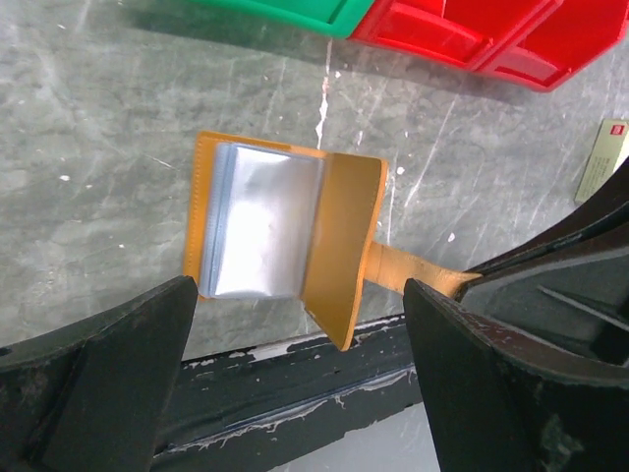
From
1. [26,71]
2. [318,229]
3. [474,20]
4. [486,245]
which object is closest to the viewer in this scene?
[26,71]

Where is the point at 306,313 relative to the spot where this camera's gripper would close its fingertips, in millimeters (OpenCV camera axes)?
(-7, 39, 152)

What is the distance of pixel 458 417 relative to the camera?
9.4 centimetres

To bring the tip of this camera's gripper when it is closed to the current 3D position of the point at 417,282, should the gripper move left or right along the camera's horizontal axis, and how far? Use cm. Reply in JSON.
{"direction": "right", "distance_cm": 3.5}

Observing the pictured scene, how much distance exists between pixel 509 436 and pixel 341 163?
0.596ft

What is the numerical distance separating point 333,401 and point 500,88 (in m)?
0.328

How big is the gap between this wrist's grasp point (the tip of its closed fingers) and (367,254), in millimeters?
62

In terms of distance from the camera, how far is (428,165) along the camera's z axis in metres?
0.334

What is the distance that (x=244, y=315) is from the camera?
270mm

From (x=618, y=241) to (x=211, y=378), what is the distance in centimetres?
24.6

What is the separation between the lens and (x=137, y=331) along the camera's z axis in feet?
0.331

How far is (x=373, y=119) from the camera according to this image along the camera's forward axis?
0.941 ft

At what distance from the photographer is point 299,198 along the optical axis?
24.3 cm

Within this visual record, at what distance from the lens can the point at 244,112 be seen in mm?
230

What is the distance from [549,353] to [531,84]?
331 millimetres

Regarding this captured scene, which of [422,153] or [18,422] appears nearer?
[18,422]

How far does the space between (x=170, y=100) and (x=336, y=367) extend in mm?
248

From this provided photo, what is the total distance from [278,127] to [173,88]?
6.7 centimetres

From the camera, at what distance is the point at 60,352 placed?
0.243ft

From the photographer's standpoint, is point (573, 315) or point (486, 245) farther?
point (486, 245)

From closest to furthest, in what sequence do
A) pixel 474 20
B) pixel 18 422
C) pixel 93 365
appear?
pixel 18 422, pixel 93 365, pixel 474 20

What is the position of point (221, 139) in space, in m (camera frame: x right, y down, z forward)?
(-0.054, -0.059, 0.226)

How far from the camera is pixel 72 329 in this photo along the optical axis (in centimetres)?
9.0

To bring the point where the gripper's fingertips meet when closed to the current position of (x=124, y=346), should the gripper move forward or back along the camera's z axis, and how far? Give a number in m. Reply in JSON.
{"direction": "back", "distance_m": 0.055}

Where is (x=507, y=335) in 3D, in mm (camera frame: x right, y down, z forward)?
(45, 23, 89)

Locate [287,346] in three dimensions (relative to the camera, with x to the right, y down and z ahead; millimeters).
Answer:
(-20, 84, 298)

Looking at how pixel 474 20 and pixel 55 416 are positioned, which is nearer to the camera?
pixel 55 416
